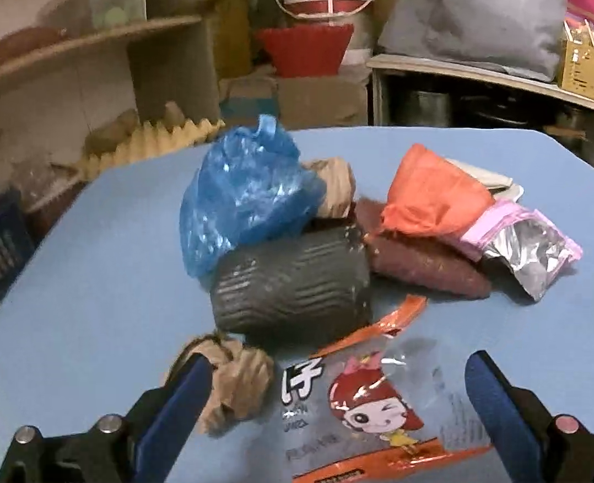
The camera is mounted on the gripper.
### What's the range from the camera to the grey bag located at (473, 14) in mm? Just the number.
599

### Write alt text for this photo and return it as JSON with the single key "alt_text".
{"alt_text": "A gripper reaches toward a cluttered blue table holding plastic bags, crumpled brown paper, a dark ridged cylinder and snack packaging."}

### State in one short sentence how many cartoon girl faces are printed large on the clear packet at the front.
There is one cartoon girl face on the packet.

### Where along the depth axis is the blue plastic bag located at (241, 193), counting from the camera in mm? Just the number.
173

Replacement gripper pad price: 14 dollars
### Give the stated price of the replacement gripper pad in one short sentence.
The replacement gripper pad costs 14 dollars.

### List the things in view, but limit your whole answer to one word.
Packaging

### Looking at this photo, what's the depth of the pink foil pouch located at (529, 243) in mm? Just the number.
167

